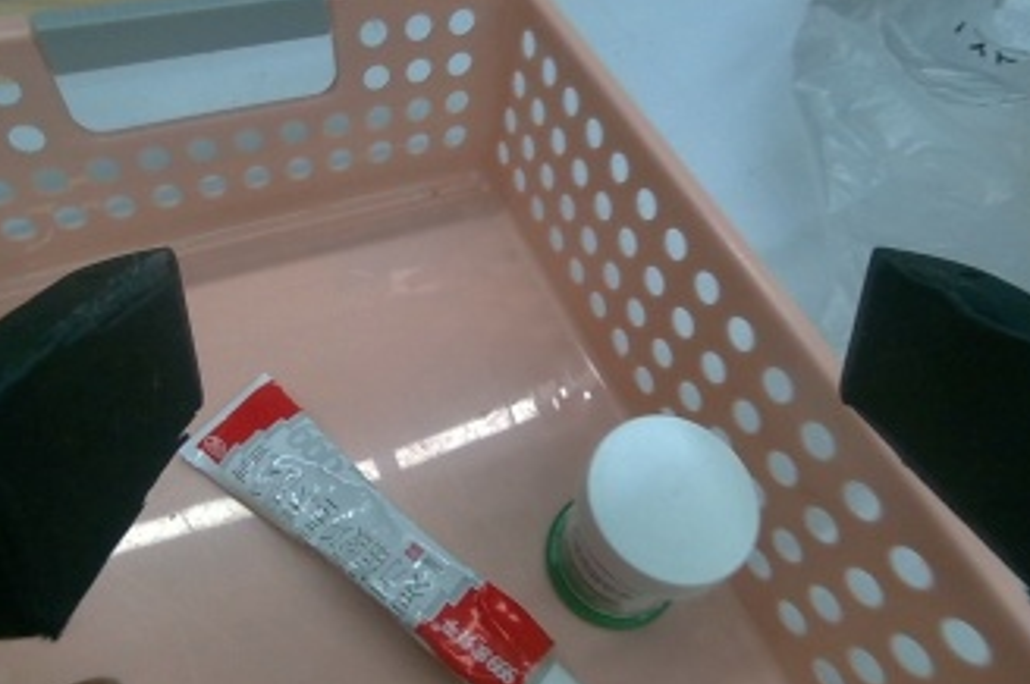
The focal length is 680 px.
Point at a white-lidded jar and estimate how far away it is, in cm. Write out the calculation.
Position in the image: (654, 531)
Endpoints: (582, 486), (728, 572)
Span in the image = √((728 − 582)² + (572 − 486)²) = 169 px
Physical span ≈ 3.6 cm
Distance from the camera = focal length × physical span / span in the image = 680 × 3.6 / 169 = 14.5 cm
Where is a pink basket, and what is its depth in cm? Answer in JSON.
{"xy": [466, 258], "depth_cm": 25.5}
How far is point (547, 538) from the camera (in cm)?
20.0
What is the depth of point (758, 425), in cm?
16.9
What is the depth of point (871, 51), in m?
0.360
